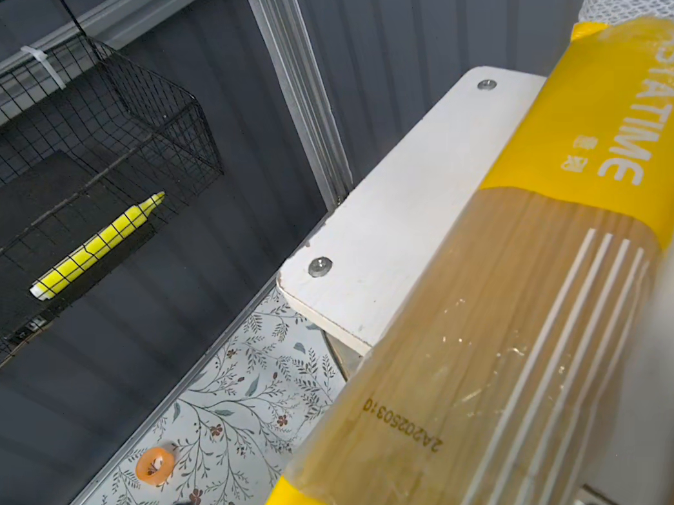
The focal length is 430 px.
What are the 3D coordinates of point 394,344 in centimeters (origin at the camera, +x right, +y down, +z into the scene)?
(2.0, 2.9, 14.3)

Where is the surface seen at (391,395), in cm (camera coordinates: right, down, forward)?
(1.7, 4.1, 13.0)

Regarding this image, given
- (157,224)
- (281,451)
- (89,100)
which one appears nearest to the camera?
(157,224)

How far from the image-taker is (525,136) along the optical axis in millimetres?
192

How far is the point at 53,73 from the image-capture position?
444 millimetres

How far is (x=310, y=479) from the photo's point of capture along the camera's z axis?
0.403 feet

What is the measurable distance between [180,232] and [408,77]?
362mm

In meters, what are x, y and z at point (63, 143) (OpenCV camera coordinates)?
(-0.270, -0.100, 0.479)

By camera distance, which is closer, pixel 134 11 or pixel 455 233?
pixel 455 233

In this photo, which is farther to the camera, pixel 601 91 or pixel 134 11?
pixel 134 11

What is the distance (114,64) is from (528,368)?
509mm

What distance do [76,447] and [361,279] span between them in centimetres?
58.2

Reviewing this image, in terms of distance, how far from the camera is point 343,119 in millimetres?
713

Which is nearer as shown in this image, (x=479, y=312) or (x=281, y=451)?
(x=479, y=312)

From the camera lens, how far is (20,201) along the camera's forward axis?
432 millimetres

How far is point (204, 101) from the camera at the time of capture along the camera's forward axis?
1.958 ft

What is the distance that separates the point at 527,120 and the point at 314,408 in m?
0.443

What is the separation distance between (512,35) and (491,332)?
0.399 meters

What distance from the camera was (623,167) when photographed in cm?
16.3

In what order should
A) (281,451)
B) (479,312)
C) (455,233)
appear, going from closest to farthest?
(479,312)
(455,233)
(281,451)

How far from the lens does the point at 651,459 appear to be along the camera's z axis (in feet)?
0.402

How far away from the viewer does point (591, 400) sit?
0.123 meters

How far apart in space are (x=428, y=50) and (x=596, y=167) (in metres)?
0.398
